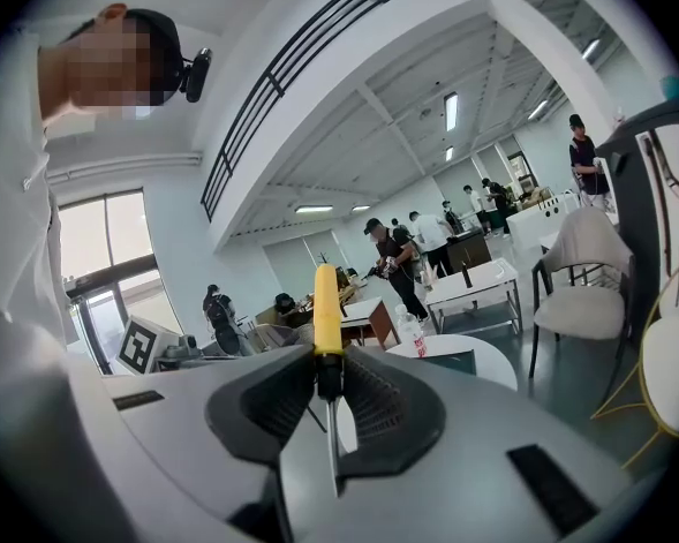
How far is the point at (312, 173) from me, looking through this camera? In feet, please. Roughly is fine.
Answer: 9 ft.
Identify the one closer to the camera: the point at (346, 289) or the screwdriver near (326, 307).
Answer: The screwdriver near (326, 307).
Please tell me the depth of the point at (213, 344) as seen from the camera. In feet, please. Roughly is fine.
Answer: 8 ft.
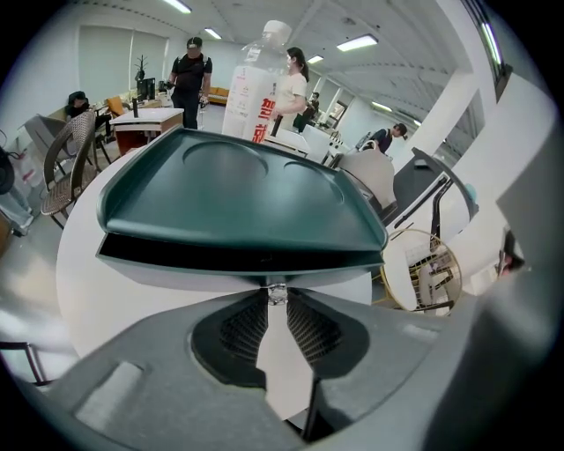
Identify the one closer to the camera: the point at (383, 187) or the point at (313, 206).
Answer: The point at (313, 206).
